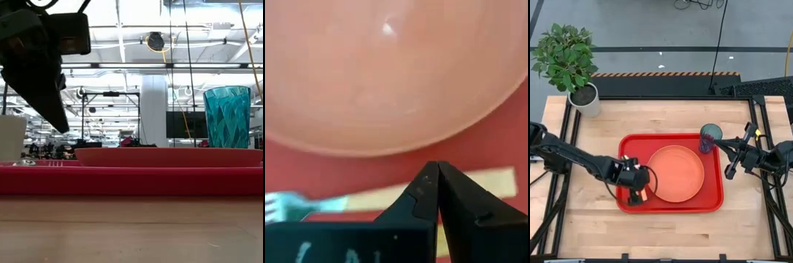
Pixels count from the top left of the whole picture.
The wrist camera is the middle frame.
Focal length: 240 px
Nearer to camera: pixel (451, 243), or the fork at (290, 208)? Reply in plain English. It's pixel (451, 243).
Nearer to camera: pixel (501, 166), or pixel (527, 58)? Reply in plain English. It's pixel (527, 58).
Give me the depth of pixel (315, 170). Give it in millimeters. Reply in plain English. About 180 mm from the camera.
Compute the depth of pixel (309, 93) in camera coordinates. Give it in millimeters. Reply in plain English. Looks like 186 mm.
How far away does pixel (505, 19) sit from the point where this was shot? Give it in millimeters. Reply in plain English. Close to 167 mm.
Give the depth of pixel (467, 60) relative to the camera. Give it in millimeters. Reply in plain English. Depth: 173 mm.
